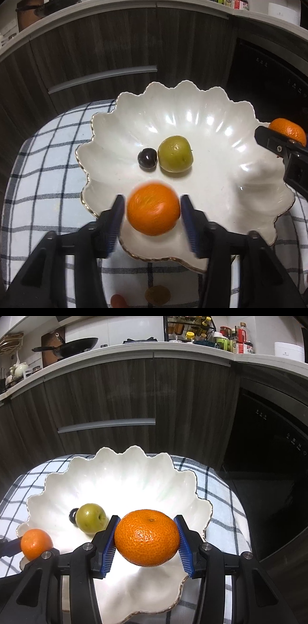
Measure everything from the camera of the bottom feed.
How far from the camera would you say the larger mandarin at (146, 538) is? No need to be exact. About 80 mm.
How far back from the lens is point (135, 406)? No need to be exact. Roughly 661 mm.
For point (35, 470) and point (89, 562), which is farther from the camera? Point (35, 470) sits farther back.
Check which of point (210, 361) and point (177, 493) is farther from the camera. Point (210, 361) sits farther back.
